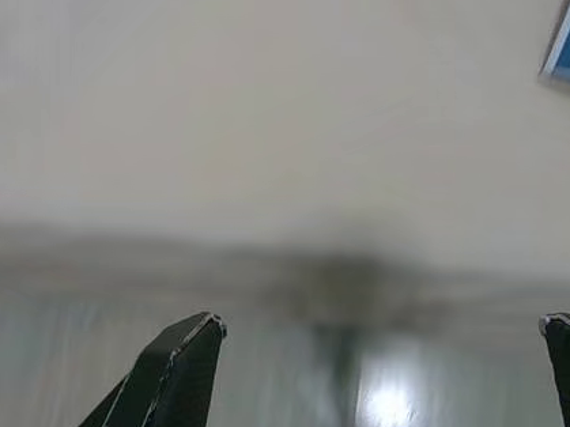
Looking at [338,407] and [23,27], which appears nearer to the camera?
[23,27]

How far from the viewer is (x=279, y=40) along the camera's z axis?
0.365 m

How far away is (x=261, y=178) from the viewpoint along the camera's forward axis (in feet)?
1.125

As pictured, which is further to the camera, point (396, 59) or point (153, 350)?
point (396, 59)

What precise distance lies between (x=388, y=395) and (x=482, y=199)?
0.438 meters

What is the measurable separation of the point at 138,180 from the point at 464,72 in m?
0.214

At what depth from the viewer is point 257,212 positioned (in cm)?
34.1

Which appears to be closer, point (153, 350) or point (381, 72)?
point (153, 350)

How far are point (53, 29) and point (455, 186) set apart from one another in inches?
11.34

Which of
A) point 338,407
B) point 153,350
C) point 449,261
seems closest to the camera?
point 153,350

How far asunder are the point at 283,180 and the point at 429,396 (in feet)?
1.482

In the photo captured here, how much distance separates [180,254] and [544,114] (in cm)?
24.5

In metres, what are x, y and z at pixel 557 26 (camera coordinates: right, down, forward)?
(0.169, -0.117, 0.333)

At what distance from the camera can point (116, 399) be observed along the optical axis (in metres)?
0.080

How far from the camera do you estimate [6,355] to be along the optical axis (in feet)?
2.827

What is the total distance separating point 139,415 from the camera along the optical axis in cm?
7.7

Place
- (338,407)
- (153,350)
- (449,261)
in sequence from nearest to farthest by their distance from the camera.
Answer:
(153,350) → (449,261) → (338,407)

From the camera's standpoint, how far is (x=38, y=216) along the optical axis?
15.21 inches

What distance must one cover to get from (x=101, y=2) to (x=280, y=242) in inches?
8.21

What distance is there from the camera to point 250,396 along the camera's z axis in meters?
0.705

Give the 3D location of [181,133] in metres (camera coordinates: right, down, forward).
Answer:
(-0.064, -0.050, 0.360)

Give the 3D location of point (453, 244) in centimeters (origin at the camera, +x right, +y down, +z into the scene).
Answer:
(9.8, 1.8, 31.6)

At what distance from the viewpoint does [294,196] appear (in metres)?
0.336
